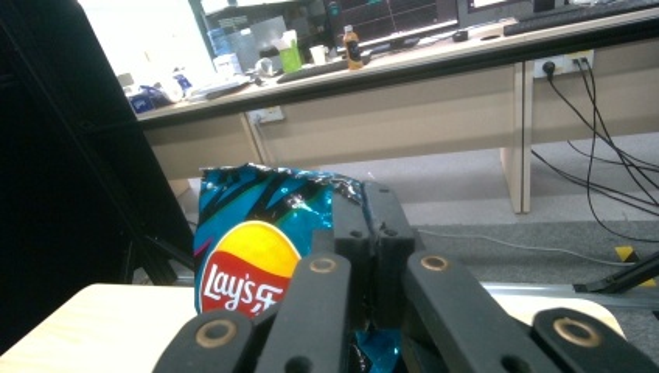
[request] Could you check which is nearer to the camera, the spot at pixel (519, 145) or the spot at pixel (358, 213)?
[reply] The spot at pixel (358, 213)
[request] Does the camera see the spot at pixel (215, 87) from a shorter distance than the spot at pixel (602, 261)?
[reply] No
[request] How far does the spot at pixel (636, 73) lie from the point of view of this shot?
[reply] Around 1.10 meters
